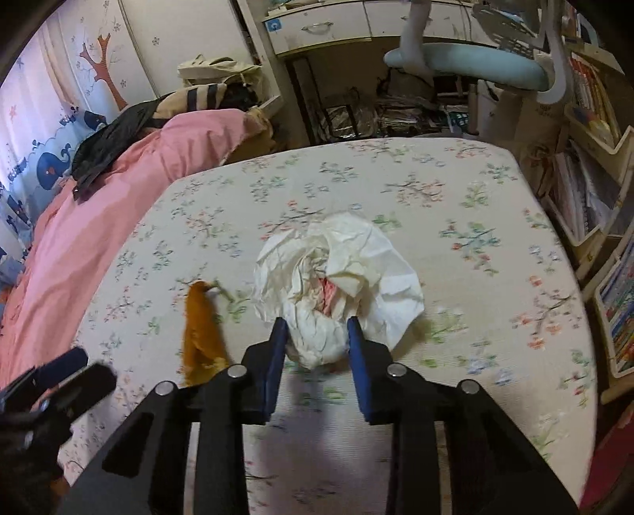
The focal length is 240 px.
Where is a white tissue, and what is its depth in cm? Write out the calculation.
Location: (340, 247)
Edge pixels: (260, 318), (408, 265)
Apparent span = √((408 - 260)² + (318 - 265)²) = 157 px
Actual span ≈ 8.3 cm
Distance = focal length × actual span / apparent span = 240 × 8.3 / 157 = 12.7 cm
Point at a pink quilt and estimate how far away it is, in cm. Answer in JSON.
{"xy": [148, 165], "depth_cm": 39.5}
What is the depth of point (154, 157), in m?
0.416
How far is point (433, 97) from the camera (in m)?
1.024
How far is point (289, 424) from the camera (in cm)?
11.3
